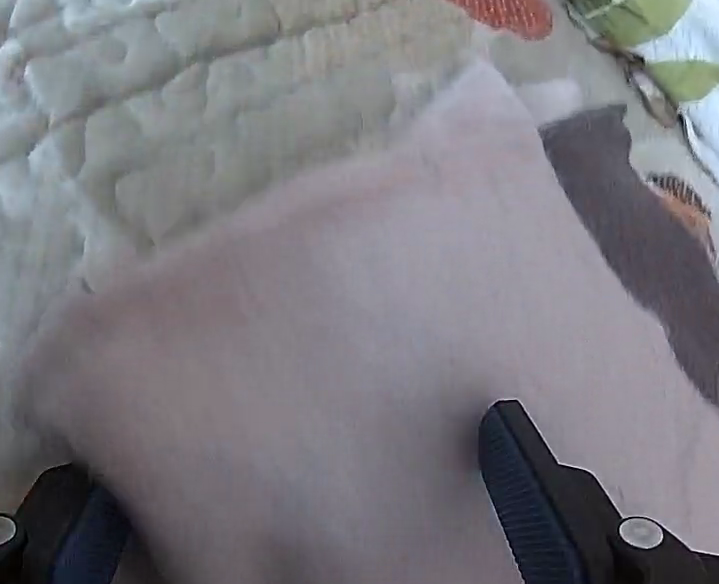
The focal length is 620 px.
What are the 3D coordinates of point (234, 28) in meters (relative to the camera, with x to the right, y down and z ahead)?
(-0.041, -0.087, 0.186)

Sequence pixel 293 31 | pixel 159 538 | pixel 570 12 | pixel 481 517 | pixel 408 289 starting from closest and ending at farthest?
pixel 159 538 → pixel 481 517 → pixel 408 289 → pixel 293 31 → pixel 570 12

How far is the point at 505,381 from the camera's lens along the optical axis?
0.143 m

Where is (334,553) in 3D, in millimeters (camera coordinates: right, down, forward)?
(-4, 52, 114)

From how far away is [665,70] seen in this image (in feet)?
1.012

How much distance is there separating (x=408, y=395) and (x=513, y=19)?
23.2 centimetres

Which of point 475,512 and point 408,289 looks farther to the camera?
point 408,289

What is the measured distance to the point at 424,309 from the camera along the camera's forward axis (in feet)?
0.477

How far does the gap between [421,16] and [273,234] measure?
160mm

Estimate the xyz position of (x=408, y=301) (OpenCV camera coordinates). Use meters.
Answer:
(0.012, 0.002, 0.145)

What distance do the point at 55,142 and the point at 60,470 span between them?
87 millimetres

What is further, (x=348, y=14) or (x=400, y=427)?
(x=348, y=14)

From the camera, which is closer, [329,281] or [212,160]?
[329,281]

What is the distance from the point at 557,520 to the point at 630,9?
1.053 ft

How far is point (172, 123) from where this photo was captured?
0.160m

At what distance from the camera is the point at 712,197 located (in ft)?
0.987

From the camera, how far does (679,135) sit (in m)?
0.315

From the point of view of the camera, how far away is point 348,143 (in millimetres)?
192

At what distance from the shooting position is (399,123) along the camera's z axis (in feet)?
0.689

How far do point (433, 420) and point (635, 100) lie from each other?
0.261m

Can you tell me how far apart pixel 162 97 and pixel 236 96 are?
0.080 ft

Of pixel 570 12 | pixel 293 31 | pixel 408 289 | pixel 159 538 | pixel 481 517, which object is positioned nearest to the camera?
pixel 159 538

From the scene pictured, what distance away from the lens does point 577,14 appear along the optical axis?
320mm
